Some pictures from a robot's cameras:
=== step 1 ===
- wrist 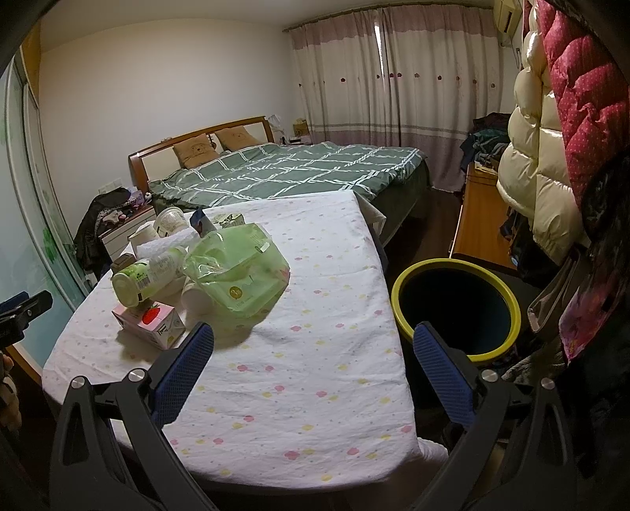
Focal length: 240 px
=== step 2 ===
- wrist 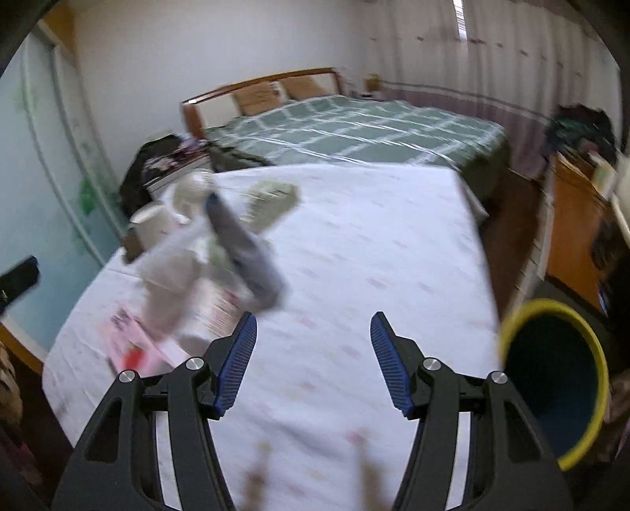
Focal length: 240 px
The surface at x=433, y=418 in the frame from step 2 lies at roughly 0.05 meters from the camera.
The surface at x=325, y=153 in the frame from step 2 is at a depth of 1.03 meters.
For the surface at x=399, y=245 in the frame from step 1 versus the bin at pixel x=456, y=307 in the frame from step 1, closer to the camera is the bin at pixel x=456, y=307 in the frame from step 1.
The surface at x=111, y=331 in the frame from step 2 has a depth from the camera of 0.18 meters.
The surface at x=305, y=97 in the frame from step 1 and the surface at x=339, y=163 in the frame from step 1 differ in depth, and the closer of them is the surface at x=339, y=163 in the frame from step 1.
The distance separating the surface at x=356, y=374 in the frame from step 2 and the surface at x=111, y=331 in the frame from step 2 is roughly 0.25 meters.
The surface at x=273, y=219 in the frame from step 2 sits 0.33 meters from the camera.
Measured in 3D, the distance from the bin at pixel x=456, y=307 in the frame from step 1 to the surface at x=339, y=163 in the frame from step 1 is 1.47 meters.
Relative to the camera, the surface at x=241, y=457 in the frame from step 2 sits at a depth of 0.13 meters.
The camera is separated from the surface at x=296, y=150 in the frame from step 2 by 1.14 meters.
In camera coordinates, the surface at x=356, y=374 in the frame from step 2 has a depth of 0.17 meters.
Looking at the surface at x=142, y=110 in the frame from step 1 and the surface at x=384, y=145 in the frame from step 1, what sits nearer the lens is the surface at x=142, y=110 in the frame from step 1.
